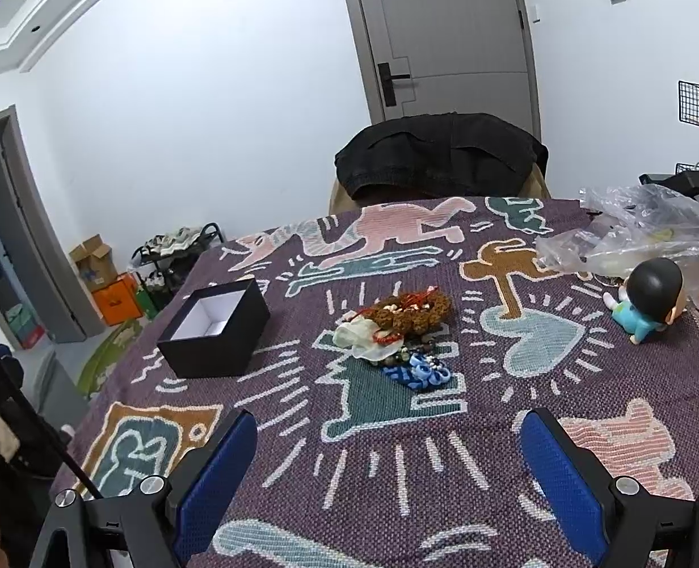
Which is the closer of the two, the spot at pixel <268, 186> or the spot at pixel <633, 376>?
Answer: the spot at pixel <633, 376>
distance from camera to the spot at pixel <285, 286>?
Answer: 530mm
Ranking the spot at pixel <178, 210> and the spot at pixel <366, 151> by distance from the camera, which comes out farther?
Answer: the spot at pixel <178, 210>
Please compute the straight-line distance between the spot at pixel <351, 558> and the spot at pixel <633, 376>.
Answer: 282mm
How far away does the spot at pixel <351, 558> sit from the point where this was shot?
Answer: 181mm
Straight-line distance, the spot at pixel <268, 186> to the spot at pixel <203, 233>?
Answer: 465mm
